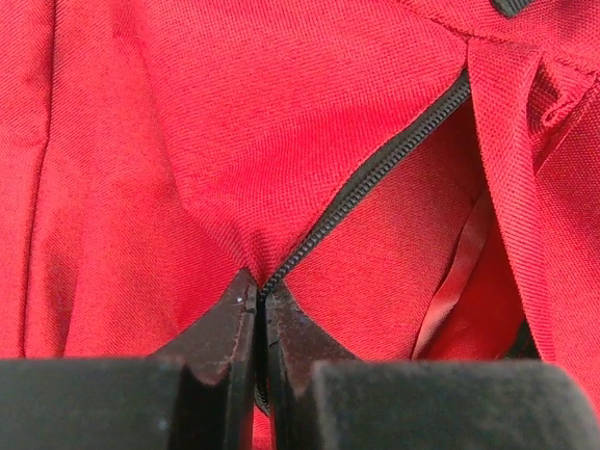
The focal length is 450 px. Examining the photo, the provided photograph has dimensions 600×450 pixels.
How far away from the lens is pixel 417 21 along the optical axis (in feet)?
0.461

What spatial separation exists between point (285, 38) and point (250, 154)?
3.7 centimetres

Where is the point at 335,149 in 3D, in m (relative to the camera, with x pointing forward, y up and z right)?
(0.137, 0.023, 0.010)

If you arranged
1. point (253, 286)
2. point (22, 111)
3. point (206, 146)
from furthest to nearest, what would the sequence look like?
point (22, 111), point (206, 146), point (253, 286)

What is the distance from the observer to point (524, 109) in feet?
0.427

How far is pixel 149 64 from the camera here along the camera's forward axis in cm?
14.8

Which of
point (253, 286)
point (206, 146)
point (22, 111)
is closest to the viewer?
point (253, 286)

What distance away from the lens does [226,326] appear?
93mm

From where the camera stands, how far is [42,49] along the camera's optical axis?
0.657 feet

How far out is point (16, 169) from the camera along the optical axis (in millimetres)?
214

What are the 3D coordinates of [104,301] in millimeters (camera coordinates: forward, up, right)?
(225, -40, -101)

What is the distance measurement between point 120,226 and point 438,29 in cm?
16.4

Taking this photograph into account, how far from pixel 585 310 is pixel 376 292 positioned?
0.296ft

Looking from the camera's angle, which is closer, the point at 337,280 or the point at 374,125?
the point at 374,125

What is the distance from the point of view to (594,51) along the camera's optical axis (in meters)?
0.140

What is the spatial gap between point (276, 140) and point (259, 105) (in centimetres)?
1.2

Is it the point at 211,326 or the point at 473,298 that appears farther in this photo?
the point at 473,298

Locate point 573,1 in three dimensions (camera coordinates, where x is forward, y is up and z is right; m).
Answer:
(0.145, 0.070, 0.085)

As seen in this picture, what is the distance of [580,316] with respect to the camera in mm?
206

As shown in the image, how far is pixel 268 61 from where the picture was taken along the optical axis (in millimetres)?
138

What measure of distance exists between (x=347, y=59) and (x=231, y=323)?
8.8cm

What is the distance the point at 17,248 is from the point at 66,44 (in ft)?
0.349

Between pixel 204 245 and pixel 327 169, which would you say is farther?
pixel 204 245
